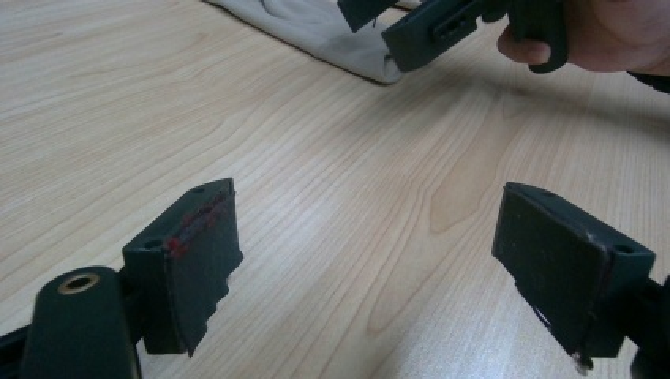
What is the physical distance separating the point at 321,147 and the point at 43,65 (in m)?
0.182

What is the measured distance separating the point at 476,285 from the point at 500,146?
0.107 meters

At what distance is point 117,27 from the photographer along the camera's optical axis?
0.255 m

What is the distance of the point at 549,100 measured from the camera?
0.872ft

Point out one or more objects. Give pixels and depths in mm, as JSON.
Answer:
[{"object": "cuff", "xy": [332, 35], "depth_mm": 284}]

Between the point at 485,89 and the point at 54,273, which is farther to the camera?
the point at 485,89

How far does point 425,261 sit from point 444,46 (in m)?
0.102

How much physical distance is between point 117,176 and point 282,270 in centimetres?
9.2

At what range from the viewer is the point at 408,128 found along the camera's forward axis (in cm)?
21.6

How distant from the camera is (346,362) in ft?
0.385

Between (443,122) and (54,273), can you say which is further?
(443,122)

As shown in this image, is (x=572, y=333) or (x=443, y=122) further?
(x=443, y=122)

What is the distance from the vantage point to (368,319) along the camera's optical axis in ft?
0.423

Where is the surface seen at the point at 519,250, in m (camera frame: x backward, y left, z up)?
(-0.087, -0.048, -0.016)

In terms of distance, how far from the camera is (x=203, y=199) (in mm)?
83

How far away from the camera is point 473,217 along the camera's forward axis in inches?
6.75

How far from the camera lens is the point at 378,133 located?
0.683 ft

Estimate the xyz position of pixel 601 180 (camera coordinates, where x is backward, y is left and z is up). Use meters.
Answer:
(-0.205, -0.162, 0.005)
